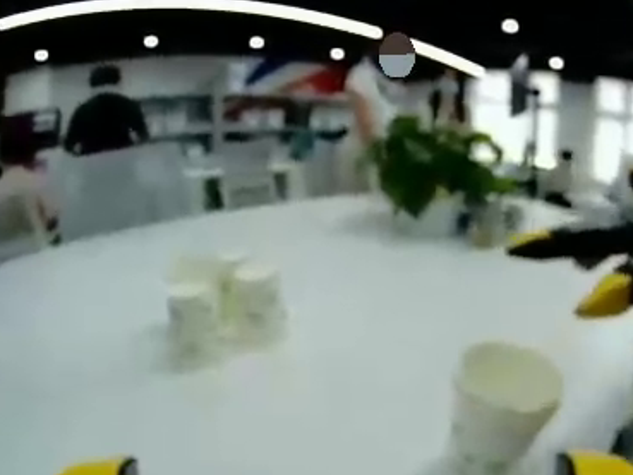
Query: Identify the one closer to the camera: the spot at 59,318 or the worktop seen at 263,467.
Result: The worktop seen at 263,467.
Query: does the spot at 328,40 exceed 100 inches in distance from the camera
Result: Yep.
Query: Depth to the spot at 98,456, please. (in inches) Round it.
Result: 9 inches.
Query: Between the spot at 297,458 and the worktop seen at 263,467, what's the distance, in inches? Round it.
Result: 1 inch.
